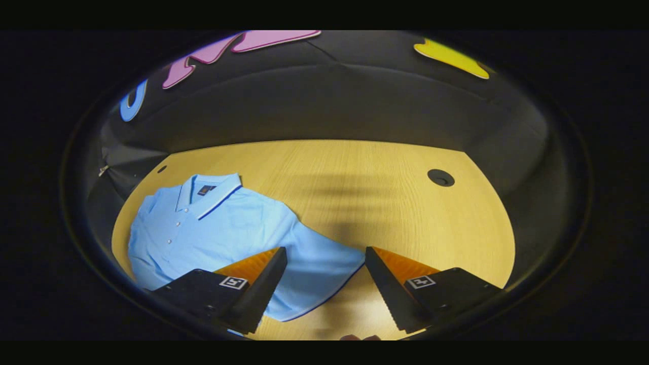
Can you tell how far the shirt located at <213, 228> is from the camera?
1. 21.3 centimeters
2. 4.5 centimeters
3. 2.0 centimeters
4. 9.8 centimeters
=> 1. 21.3 centimeters
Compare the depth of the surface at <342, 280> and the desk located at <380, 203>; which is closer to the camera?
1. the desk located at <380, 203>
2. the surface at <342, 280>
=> 2. the surface at <342, 280>
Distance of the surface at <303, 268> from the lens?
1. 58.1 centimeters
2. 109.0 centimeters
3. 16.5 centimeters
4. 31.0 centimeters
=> 3. 16.5 centimeters
